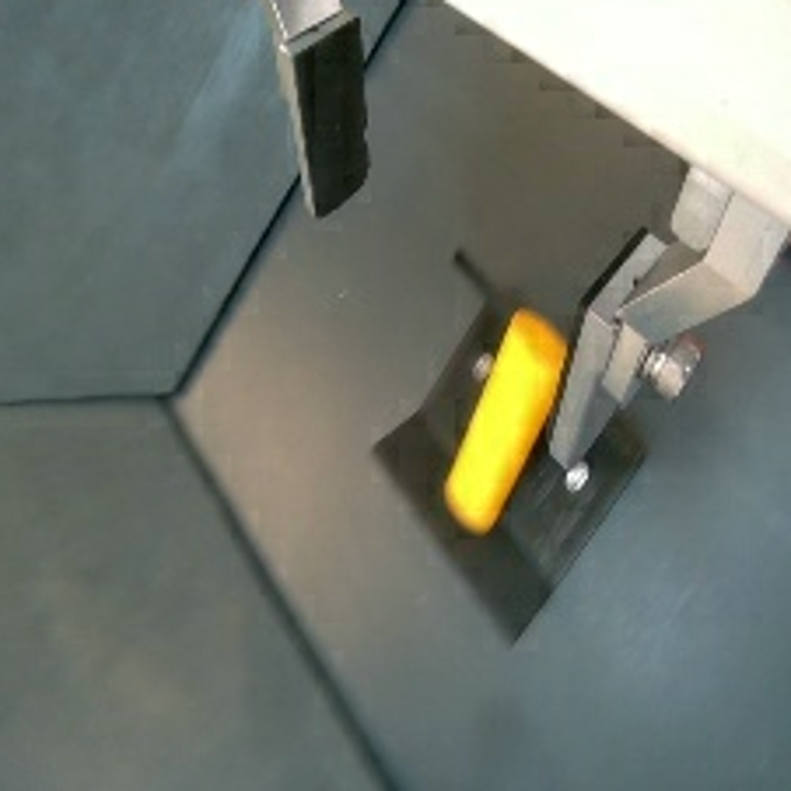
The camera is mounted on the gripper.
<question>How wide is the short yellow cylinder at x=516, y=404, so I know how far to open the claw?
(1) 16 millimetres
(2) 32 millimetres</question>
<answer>(2)</answer>
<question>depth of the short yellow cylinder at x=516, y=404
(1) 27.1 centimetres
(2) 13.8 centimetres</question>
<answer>(1)</answer>
